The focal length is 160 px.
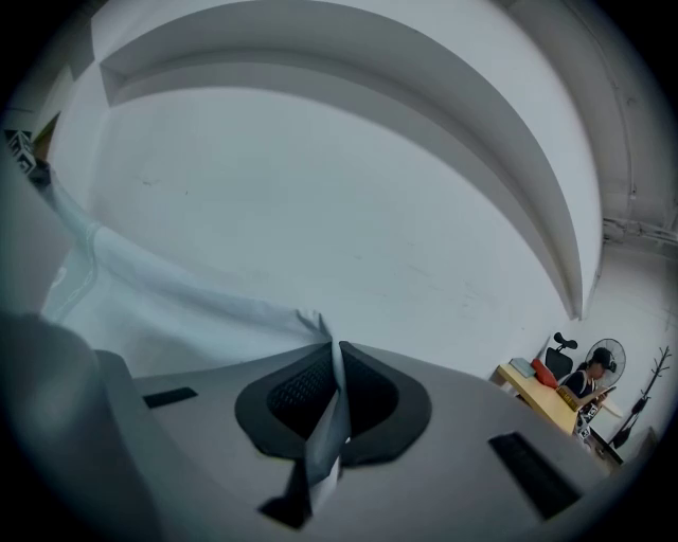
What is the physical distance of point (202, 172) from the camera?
0.571 feet

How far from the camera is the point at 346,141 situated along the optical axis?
0.673 feet

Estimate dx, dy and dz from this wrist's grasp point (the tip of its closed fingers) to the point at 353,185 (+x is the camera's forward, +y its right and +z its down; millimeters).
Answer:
(95, 25, -166)

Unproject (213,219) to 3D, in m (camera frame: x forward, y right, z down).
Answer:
(0.175, -0.167, -0.066)

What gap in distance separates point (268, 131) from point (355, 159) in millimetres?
143

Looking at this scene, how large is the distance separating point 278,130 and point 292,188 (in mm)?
115

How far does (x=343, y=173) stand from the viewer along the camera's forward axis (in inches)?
7.92

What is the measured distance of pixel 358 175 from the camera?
0.670ft

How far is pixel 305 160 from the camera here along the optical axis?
194 millimetres

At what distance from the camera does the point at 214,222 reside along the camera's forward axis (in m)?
0.175

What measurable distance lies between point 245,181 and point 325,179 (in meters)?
0.110

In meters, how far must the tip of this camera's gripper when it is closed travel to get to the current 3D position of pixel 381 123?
0.341

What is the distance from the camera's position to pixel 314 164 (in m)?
0.196

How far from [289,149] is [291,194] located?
7.6cm

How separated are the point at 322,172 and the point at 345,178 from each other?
0.108 ft

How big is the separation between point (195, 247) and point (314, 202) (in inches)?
6.74

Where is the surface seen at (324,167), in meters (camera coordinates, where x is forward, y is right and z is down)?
(0.198, -0.021, -0.139)

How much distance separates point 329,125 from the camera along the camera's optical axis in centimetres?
20.4

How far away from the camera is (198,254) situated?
171mm

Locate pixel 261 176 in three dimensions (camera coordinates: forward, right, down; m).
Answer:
(0.185, -0.106, -0.125)
